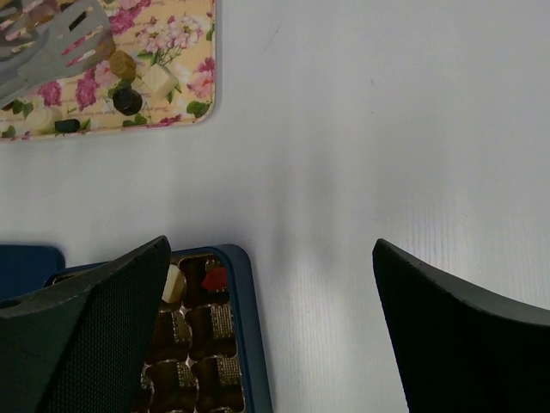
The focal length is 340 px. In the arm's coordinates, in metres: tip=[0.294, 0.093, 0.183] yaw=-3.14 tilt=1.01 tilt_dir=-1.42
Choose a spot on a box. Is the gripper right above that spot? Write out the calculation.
Box: at (244, 297)
Going straight down, the gripper lands at: (314, 246)
Gap right in the image ~ -0.056 m
Gap up in the image ~ -0.044 m
Image right, in the arm's axes = (cos(yaw), sin(yaw)) = (cos(-3.14), sin(-3.14)) = (-1.000, -0.002)
Image up, in the arm's axes = (-sin(yaw), cos(yaw)) = (0.002, -1.000)
Move = gap right * image right + gap up * image up = -0.056 * (-1.000, -0.002) + (-0.044) * (0.002, -1.000) = (0.056, 0.044) m
Goal = tip + move = (0.294, 0.093) + (0.056, 0.044) = (0.350, 0.137) m
Distance to move = sqrt(0.056**2 + 0.044**2) = 0.071 m
Lined up (within 0.02 m)? 0.071 >= 0.02, so no
